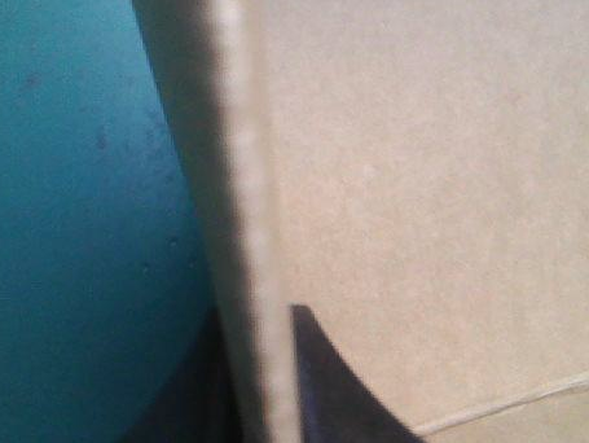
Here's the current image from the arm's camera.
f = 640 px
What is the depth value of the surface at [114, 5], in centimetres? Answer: approximately 22.5 cm
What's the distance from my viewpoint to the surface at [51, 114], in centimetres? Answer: approximately 22.4 cm
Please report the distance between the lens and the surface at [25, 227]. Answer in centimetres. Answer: approximately 22.4 cm
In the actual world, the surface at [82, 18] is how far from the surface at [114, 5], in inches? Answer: approximately 0.5 in
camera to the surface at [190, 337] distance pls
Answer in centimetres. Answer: approximately 23.3 cm
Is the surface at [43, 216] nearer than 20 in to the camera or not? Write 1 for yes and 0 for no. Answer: 1
